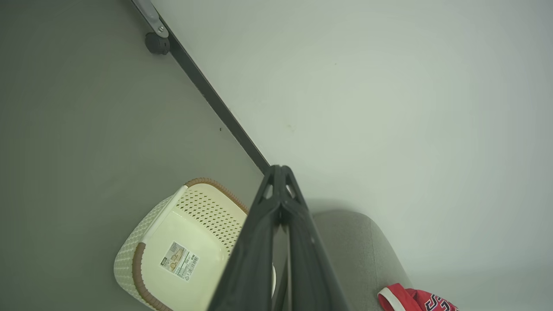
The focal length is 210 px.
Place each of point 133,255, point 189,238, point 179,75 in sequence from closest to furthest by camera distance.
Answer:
point 133,255
point 189,238
point 179,75

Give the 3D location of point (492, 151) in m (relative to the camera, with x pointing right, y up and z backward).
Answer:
(0.602, 0.038, -0.561)

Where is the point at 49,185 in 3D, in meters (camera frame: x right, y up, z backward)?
(-0.399, -0.034, -0.343)

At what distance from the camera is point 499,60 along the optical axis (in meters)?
0.443

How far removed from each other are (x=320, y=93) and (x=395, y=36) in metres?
0.223

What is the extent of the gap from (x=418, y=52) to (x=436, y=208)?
53.4 cm

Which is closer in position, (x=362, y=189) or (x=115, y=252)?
(x=115, y=252)

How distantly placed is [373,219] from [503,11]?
705 mm

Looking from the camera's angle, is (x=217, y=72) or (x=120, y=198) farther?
(x=217, y=72)

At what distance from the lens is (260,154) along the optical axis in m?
0.802

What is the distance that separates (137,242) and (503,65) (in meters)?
0.830

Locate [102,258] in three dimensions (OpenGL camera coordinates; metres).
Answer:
(-0.330, -0.176, -0.377)

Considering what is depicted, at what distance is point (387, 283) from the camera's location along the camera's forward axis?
0.581 m

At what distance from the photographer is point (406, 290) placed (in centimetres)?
52.7

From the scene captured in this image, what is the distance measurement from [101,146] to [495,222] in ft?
3.826

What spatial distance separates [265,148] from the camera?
0.784 meters

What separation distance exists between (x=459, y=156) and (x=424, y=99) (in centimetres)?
21.4

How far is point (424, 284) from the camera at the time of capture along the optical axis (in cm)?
99.2

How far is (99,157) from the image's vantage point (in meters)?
0.418

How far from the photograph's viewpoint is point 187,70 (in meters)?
0.672

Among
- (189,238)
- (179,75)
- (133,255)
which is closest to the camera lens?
(133,255)

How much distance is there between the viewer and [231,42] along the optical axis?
59.3 cm
